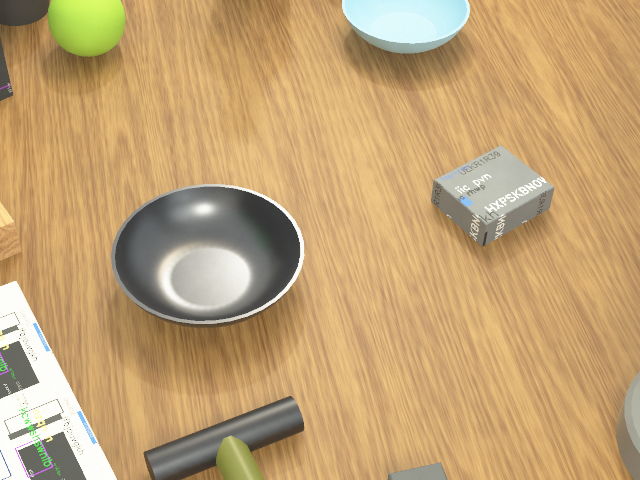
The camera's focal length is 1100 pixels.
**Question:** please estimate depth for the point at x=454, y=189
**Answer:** 93.1 cm

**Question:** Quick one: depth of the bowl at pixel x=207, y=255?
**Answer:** 90.3 cm

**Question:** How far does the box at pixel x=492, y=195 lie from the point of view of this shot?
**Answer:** 92.6 cm

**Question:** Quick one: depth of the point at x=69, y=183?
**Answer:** 96.5 cm

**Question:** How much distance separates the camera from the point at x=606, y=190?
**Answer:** 97.4 cm

